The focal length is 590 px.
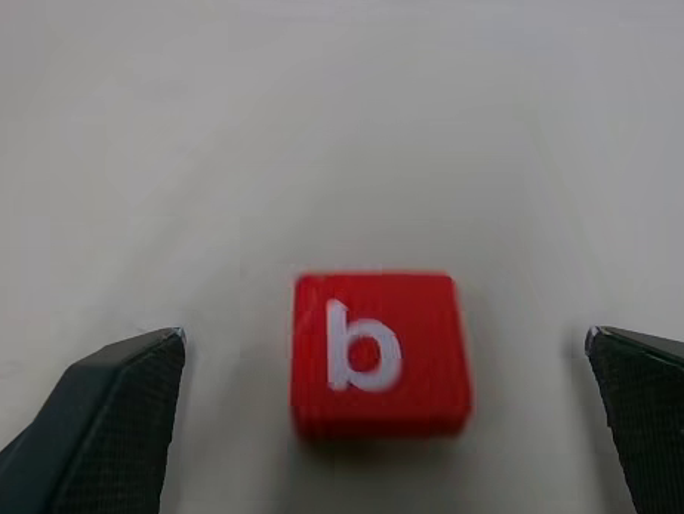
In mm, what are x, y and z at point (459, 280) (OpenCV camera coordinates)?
(23, 5, 117)

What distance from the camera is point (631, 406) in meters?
0.09

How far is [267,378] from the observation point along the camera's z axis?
0.10m

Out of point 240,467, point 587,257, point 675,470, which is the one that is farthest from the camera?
point 587,257

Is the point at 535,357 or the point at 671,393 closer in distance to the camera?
the point at 671,393

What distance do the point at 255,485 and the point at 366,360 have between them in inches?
1.08

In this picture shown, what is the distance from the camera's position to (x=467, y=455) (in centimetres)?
9.8

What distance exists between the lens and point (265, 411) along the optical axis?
10.2cm

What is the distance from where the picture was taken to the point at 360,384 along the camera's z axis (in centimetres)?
9.3

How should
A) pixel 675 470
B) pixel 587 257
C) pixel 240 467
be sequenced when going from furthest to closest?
pixel 587 257, pixel 240 467, pixel 675 470

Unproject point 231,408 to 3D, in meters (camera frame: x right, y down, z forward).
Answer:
(-0.020, 0.027, 0.102)

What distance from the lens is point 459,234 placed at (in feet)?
0.41

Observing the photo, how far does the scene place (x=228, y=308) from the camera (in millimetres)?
113

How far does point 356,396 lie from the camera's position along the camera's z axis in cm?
9.2

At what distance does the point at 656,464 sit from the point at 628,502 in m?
0.02

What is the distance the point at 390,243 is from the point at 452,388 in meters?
0.04

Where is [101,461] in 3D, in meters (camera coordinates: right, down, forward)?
(-0.027, 0.023, 0.064)

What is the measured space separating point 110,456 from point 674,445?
0.233 feet

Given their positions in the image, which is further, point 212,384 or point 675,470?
point 212,384

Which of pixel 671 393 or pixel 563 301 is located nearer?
pixel 671 393

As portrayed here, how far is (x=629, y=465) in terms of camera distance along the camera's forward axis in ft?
0.30

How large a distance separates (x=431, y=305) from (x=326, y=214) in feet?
0.12

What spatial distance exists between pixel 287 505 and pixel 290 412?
16mm
